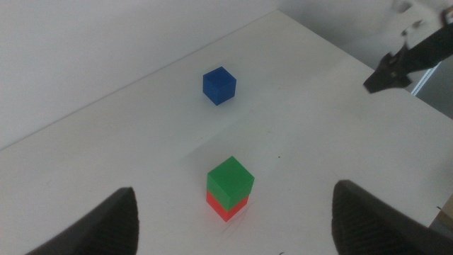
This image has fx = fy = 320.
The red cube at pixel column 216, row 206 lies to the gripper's left.
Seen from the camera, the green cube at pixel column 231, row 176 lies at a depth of 48.3cm.
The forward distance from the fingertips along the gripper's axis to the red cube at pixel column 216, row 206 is 34.6cm.
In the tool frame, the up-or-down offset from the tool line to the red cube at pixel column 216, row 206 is 24.7cm down.
